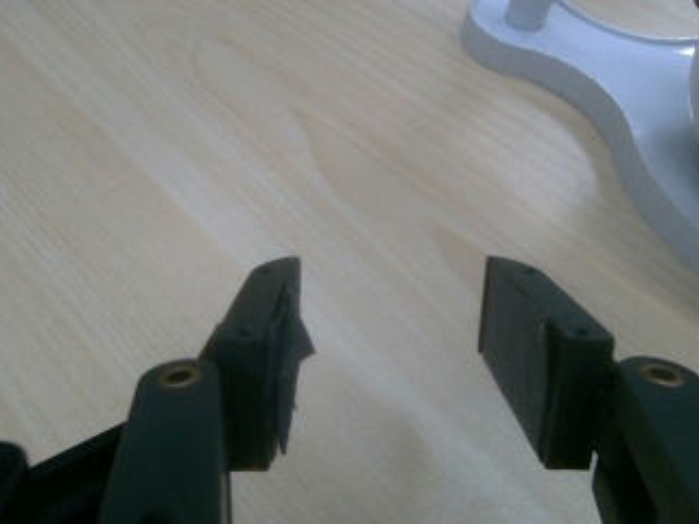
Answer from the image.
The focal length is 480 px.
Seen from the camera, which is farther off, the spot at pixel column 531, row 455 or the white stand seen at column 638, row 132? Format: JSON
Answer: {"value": "white stand seen at column 638, row 132"}
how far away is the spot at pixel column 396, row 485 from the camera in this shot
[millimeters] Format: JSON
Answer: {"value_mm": 134}
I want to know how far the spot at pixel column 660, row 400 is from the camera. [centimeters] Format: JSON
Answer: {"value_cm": 6.2}
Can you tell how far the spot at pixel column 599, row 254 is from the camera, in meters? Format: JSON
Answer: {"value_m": 0.181}
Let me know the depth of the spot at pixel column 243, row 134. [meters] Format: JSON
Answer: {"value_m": 0.204}
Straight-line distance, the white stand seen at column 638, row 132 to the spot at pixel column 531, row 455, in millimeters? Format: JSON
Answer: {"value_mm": 143}
